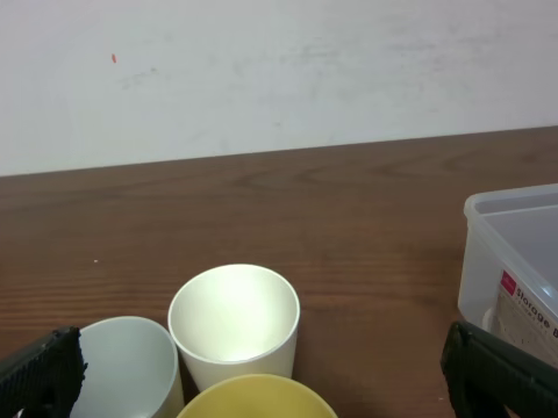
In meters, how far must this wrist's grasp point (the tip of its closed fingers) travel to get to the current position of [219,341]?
0.17

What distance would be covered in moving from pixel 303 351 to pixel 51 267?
286 mm

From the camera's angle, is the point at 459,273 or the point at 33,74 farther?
the point at 33,74

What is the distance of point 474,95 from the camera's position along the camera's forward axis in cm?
57.8

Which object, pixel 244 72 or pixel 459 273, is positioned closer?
pixel 459 273

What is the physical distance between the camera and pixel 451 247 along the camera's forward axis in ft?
1.26

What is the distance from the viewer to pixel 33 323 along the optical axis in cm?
32.3

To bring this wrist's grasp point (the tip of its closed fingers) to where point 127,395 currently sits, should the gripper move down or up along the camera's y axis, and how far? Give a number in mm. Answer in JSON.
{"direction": "down", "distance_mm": 89}

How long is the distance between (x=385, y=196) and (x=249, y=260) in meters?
0.19

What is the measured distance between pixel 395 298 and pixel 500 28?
0.43m

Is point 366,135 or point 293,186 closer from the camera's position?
point 293,186

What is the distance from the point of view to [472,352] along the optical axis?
3.35 inches

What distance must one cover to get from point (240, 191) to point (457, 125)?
35.7cm

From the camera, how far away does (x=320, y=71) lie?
21.46 inches

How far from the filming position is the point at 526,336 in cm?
22.6

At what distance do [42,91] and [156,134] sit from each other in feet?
0.58

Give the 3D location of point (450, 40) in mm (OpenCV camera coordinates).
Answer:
(236, -234, 535)

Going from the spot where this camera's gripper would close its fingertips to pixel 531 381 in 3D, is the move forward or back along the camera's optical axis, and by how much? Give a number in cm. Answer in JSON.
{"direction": "back", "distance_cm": 2.7}

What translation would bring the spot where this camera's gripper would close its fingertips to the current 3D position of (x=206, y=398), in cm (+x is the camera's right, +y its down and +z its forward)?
(-2.7, 5.5, 7.9)

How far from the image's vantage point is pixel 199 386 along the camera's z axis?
0.21m

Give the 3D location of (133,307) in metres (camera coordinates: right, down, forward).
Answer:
(-0.133, 0.089, 0.335)

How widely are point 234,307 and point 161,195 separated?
30.2cm

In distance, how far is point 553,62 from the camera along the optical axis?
56.1cm

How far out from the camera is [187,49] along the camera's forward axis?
0.52 m

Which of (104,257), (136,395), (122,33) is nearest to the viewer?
(136,395)

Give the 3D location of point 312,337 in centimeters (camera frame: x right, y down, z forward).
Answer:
(2.6, 10.1, 30.0)

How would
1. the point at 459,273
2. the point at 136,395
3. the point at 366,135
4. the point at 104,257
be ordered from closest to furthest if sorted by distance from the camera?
the point at 136,395 < the point at 459,273 < the point at 104,257 < the point at 366,135
